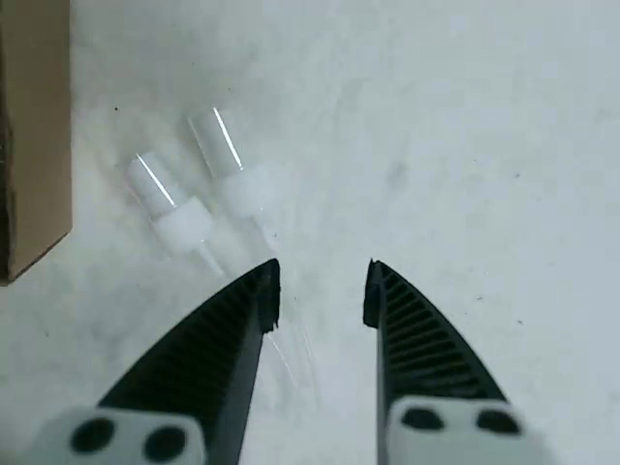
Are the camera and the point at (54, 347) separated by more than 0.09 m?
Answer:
Yes.
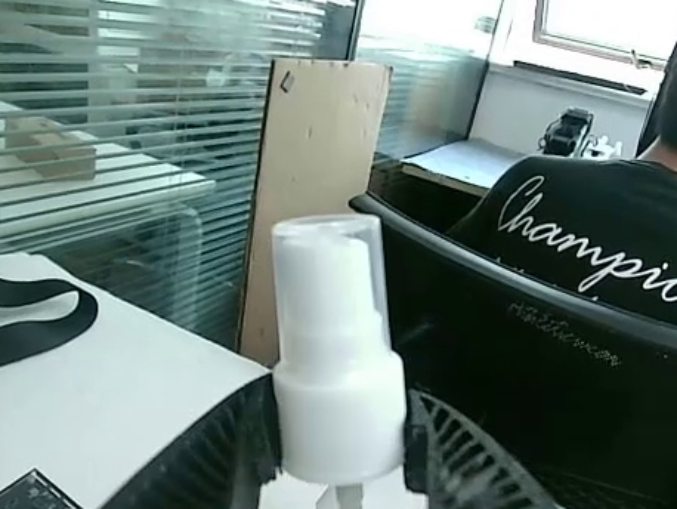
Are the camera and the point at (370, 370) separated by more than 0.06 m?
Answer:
Yes.
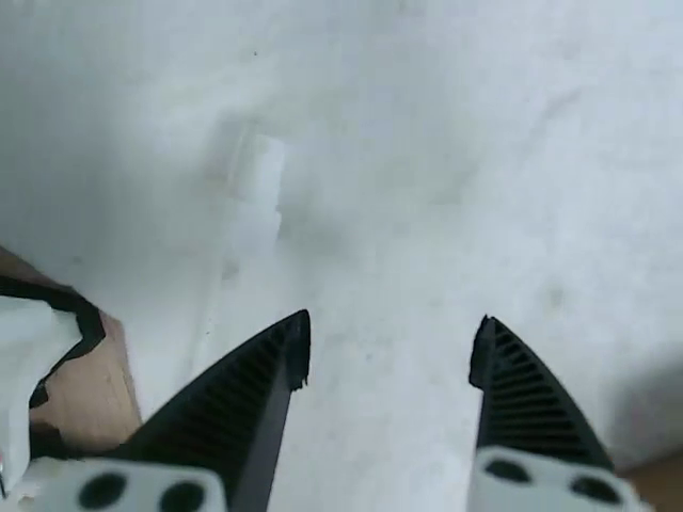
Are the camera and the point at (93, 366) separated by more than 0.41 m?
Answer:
No.
